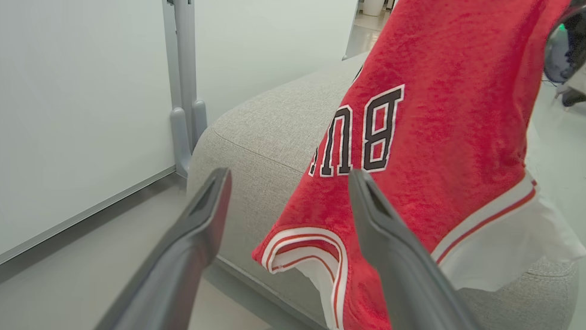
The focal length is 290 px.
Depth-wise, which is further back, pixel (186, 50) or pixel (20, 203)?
Pixel (186, 50)
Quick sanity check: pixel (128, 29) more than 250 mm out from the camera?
Yes
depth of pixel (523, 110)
158 mm
